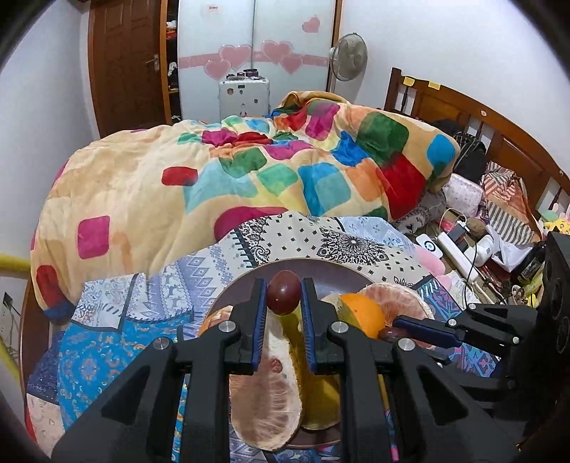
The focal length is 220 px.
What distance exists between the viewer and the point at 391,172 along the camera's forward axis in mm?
522

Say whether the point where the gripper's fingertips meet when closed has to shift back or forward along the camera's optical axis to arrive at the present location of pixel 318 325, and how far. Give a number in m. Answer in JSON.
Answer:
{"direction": "back", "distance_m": 0.051}

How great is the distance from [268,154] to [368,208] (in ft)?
0.95

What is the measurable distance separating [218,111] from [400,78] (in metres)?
1.46

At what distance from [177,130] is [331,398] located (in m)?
0.82

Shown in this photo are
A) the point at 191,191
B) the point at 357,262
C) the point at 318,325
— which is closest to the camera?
the point at 318,325

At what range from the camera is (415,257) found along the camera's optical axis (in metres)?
0.47

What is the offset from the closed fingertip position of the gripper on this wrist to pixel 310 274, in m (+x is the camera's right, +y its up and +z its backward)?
(0.027, -0.015, -0.108)

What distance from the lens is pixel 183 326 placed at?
0.841 feet

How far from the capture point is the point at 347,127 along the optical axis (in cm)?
62.3

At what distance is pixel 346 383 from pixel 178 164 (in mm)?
553

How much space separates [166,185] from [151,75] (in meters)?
2.14

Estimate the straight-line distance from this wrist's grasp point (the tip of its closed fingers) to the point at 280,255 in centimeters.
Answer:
18.5

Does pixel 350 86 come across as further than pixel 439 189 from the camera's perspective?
Yes

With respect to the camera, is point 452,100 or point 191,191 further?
point 452,100

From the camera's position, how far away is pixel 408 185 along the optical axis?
1.604 feet

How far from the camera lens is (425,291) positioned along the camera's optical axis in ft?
0.76

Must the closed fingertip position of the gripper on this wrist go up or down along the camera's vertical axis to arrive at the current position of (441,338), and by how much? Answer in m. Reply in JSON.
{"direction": "down", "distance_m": 0.044}

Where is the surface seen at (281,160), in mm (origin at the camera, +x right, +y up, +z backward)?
(-11, 169, -518)

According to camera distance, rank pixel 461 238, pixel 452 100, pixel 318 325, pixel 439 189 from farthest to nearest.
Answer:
pixel 452 100, pixel 439 189, pixel 461 238, pixel 318 325

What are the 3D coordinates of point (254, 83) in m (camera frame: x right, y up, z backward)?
(-0.212, 1.010, -1.256)

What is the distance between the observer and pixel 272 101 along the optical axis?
1639 millimetres

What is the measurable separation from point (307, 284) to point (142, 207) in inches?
14.91

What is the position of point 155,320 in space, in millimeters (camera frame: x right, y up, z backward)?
(-191, -132, -260)

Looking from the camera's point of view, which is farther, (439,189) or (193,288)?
(439,189)

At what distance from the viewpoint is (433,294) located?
0.23 m

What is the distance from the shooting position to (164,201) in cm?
37.3
